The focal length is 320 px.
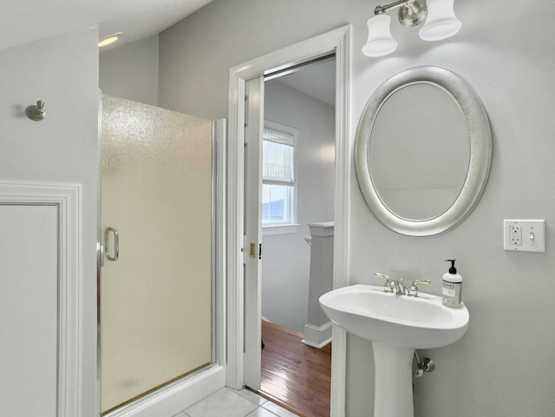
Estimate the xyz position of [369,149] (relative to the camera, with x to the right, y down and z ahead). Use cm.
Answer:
(45, -29, 154)

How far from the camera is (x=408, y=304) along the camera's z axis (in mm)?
1343

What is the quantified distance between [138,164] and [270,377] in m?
1.71

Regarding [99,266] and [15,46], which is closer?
[15,46]

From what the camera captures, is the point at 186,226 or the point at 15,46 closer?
the point at 15,46

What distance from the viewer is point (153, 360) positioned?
1.79m

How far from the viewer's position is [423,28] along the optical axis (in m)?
1.23

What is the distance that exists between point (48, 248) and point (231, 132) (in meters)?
1.22

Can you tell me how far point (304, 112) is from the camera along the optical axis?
4133mm

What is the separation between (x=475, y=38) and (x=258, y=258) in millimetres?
1601

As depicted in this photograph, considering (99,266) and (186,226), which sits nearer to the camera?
(99,266)

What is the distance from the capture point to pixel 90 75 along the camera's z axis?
1396mm

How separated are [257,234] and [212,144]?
668 millimetres

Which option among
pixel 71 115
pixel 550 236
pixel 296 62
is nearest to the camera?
pixel 550 236

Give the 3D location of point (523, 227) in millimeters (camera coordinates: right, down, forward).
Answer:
(915, 69, 1174)

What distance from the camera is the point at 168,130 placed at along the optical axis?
185 cm

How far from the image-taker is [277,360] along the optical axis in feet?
8.27

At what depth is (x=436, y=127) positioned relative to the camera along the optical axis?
54.2 inches

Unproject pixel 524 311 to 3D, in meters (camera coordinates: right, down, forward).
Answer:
(0.93, 0.39, 1.18)

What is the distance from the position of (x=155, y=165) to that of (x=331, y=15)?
1250 mm

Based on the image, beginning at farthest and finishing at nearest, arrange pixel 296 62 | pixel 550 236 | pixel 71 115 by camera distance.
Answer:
pixel 296 62
pixel 71 115
pixel 550 236

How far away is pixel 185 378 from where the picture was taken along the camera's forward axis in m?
1.94

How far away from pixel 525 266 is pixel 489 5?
1019 mm
